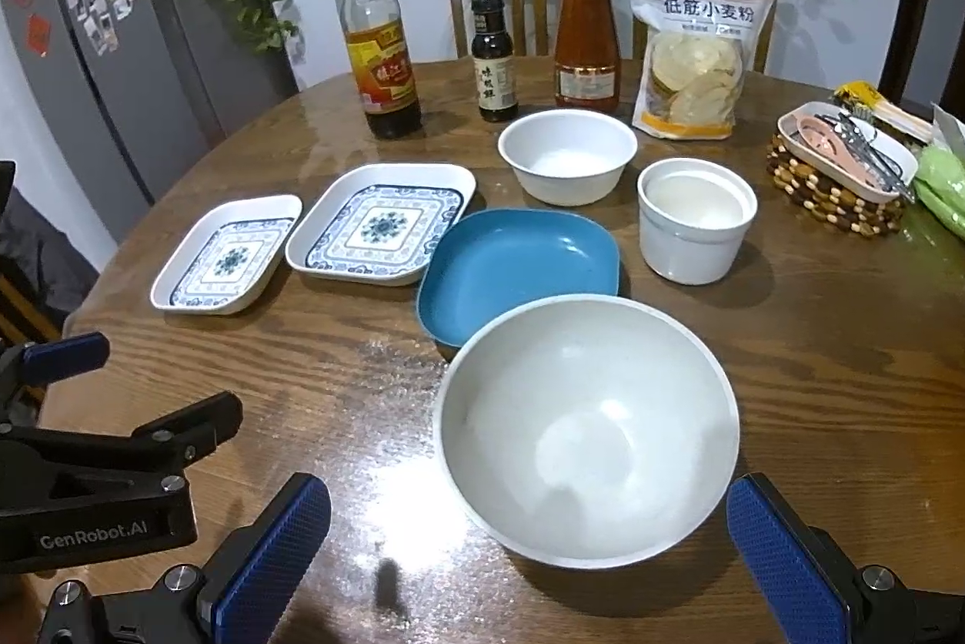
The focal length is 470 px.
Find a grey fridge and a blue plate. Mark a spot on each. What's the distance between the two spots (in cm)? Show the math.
Grey fridge: pixel (158, 108), depth ≈ 91.7 cm
Blue plate: pixel (496, 261), depth ≈ 34.7 cm
Difference across the image ≈ 118.4 cm
Depth difference = 91.7 - 34.7 = 57.0 cm
Straight-line distance = √(difference across the image² + depth difference²) = √(118.4² + 57.0²) = 131.4 cm
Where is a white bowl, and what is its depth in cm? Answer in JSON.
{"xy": [586, 421], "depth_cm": 26.5}
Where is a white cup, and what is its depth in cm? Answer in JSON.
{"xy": [697, 209], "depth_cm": 33.9}
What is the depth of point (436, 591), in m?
0.216
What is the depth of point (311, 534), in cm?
9.6
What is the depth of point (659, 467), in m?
0.237
